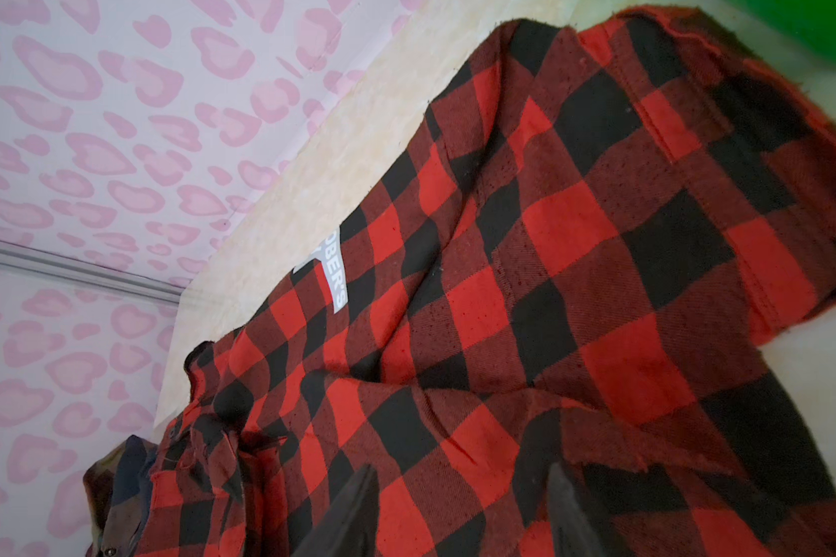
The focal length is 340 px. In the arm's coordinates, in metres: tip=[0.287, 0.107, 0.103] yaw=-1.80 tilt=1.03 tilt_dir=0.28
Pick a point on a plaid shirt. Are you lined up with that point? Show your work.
Plaid shirt: pixel (624, 208)
Where the gripper would land if lowered vertically: (557, 465)
Gap right in the image ≈ 0.044 m
Gap up in the image ≈ 0.106 m
Image right, in the arm's axes = (cos(yaw), sin(yaw)) = (cos(-1.80), sin(-1.80)) = (-0.227, -0.974)
Image up, in the arm's axes = (-sin(yaw), cos(yaw)) = (0.974, -0.227)
Move = gap right * image right + gap up * image up = 0.044 * (-0.227, -0.974) + 0.106 * (0.974, -0.227) = (0.093, -0.067) m
New position = tip + move = (0.287, 0.107) + (0.093, -0.067) = (0.380, 0.040) m
Length of the move = sqrt(0.093^2 + (-0.067)^2) = 0.115 m
Lined up (within 0.02 m)? 0.115 >= 0.02, so no
